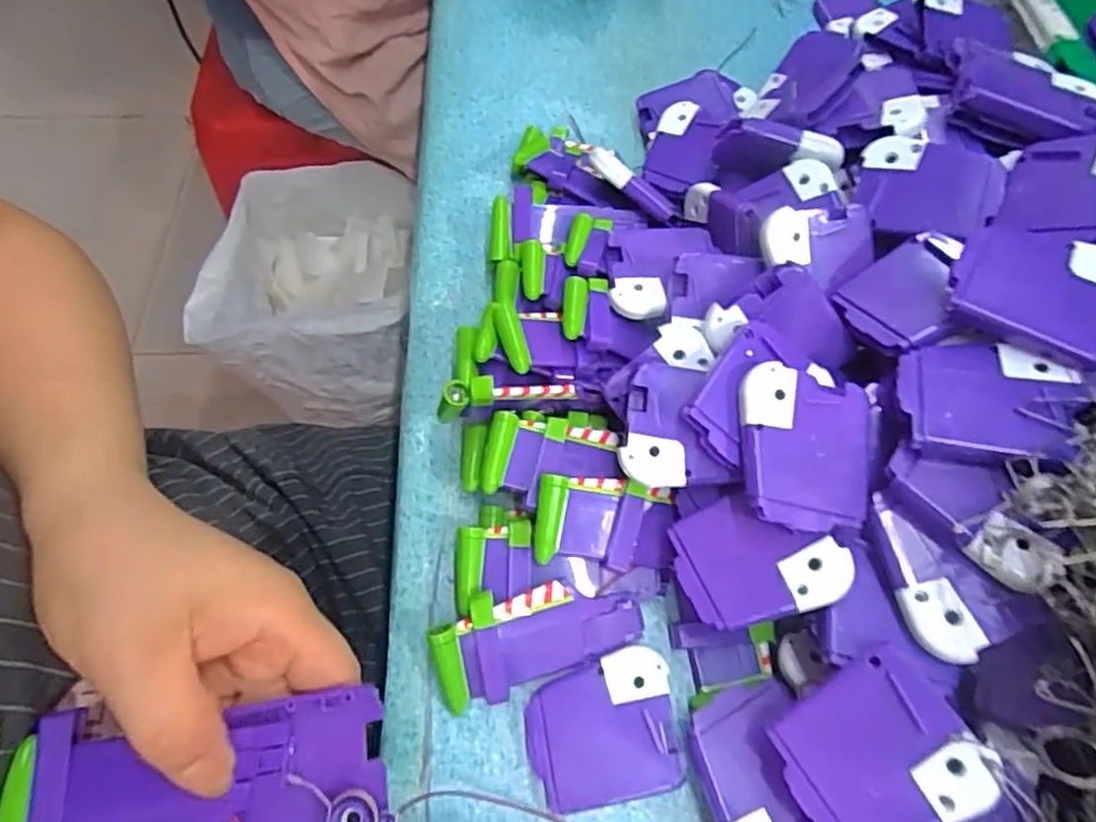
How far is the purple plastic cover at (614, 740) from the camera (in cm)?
27.4
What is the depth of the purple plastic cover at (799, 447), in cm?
26.0
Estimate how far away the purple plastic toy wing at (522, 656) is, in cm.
28.9
